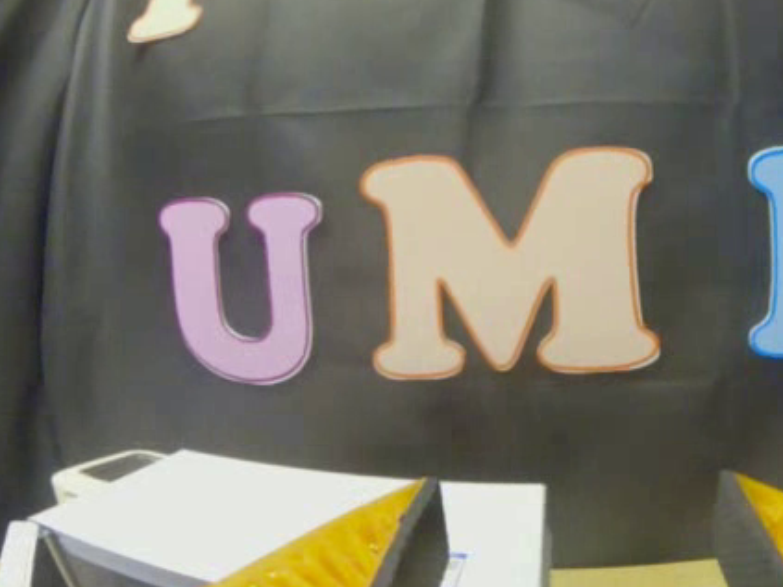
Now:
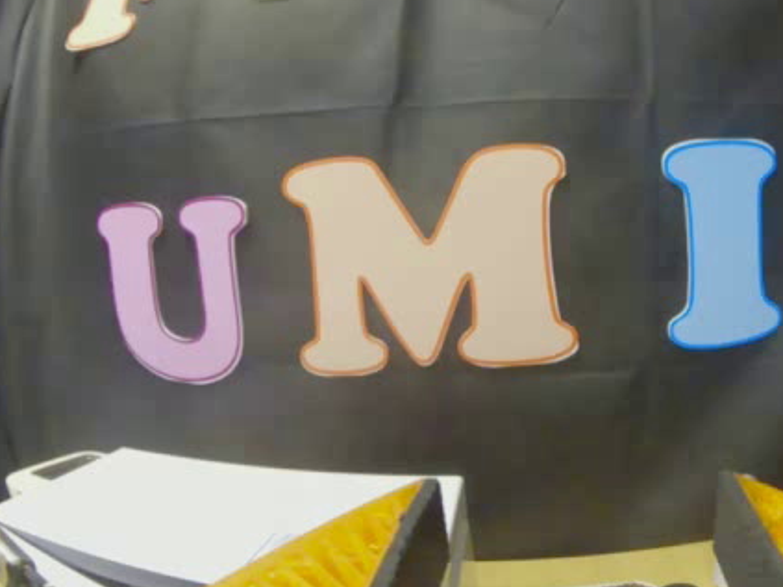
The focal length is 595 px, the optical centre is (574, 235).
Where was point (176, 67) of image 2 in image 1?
[246, 61]
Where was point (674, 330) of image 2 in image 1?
[755, 339]
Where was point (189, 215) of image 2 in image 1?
[259, 212]
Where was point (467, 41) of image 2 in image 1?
[550, 42]
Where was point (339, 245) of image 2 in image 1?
[417, 246]
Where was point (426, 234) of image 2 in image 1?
[509, 236]
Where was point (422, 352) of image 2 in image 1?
[501, 357]
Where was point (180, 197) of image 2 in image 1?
[249, 193]
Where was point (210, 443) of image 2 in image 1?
[275, 447]
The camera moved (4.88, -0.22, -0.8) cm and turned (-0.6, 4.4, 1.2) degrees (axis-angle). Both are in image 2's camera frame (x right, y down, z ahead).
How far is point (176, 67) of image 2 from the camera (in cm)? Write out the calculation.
In image 1: (246, 61)
Lens distortion: too large to triangulate
Depth ≈ 71.1 cm
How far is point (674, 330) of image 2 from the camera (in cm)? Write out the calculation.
In image 1: (755, 339)
Lens distortion: too large to triangulate
Depth ≈ 74.8 cm
